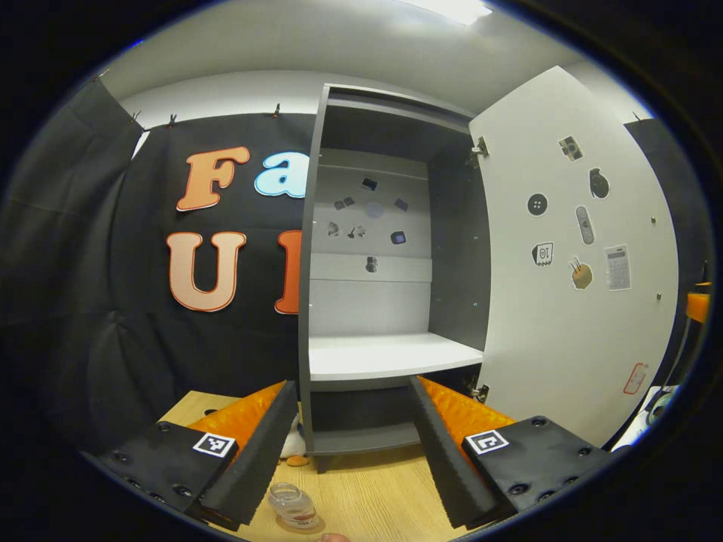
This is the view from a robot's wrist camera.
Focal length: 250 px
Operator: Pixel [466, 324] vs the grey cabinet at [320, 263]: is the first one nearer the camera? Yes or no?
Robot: yes
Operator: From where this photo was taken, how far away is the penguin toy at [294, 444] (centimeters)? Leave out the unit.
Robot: 38.5
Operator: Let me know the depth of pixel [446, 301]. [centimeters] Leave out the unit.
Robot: 61.2
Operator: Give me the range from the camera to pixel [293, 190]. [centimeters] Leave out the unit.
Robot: 83.2
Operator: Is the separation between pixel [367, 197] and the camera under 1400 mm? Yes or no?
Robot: yes
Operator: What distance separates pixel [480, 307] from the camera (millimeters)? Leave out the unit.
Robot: 472
